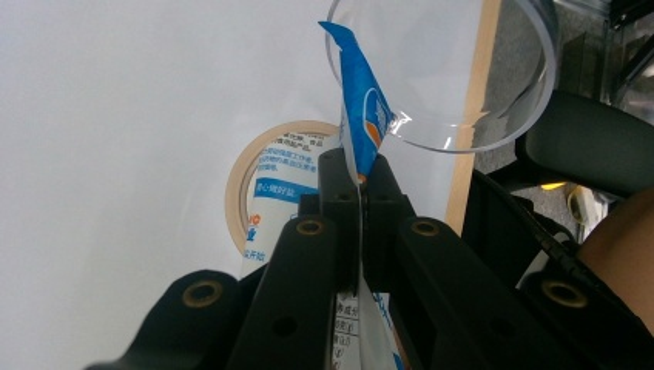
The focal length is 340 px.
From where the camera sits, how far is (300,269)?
66 millimetres

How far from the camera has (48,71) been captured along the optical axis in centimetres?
22.6

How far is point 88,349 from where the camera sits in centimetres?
21.4

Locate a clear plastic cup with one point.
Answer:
[532,99]

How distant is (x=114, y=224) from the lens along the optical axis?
0.224 metres

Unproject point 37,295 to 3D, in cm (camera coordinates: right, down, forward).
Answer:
(-18.4, 7.0, 21.1)

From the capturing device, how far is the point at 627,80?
3.661ft

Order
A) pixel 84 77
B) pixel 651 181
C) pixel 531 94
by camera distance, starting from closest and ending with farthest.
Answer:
pixel 531 94, pixel 84 77, pixel 651 181

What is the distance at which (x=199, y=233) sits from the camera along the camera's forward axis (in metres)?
0.235

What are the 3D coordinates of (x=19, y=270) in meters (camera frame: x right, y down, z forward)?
(-0.195, 0.054, 0.210)

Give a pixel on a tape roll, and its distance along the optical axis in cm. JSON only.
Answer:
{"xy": [238, 181], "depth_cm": 15.4}

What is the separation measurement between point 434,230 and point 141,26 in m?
0.261

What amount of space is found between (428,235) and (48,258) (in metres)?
0.248

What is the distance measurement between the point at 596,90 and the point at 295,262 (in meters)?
1.436

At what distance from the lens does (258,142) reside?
0.156m

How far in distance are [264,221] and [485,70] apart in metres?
0.272

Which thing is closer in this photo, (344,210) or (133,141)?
(344,210)

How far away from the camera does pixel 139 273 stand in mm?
224
